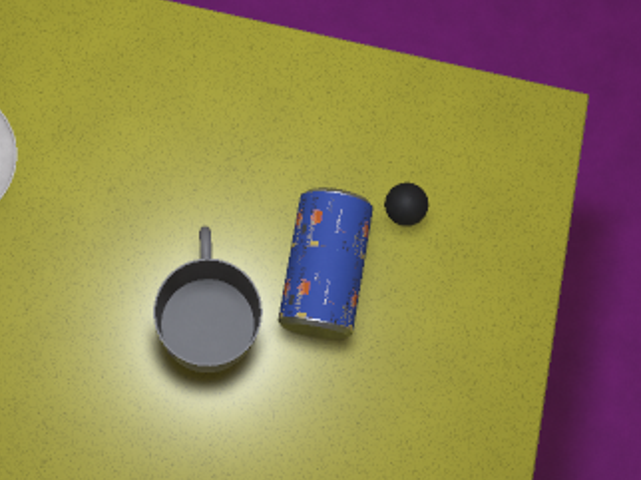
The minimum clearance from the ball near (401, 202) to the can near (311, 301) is 0.016 metres.
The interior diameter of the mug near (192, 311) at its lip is 0.087 metres.
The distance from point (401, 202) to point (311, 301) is 0.130 metres.
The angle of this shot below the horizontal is 75 deg.
